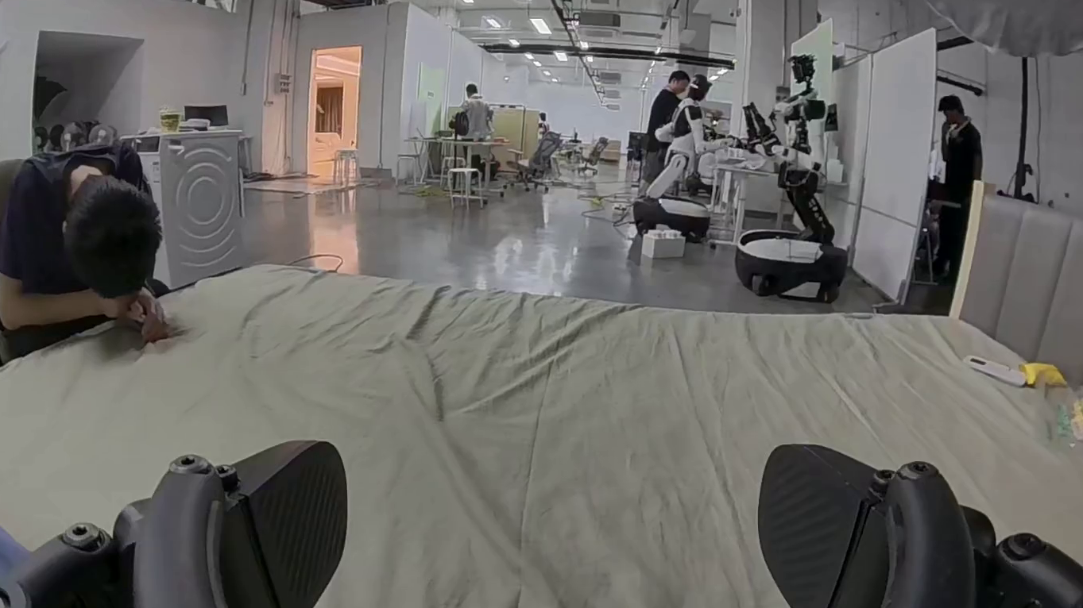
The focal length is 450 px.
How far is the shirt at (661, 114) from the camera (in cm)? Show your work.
True span ≈ 64.0 cm
Opposite edges: (648, 151), (670, 91)
Span in pixels = √((670 - 648)² + (151 - 91)²) = 64 px
Depth = focal length · true span / span in pixels = 450 · 64.0 / 64 = 450.0 cm
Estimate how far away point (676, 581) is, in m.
0.309
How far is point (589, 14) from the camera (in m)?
7.158
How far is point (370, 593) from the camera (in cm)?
27.1
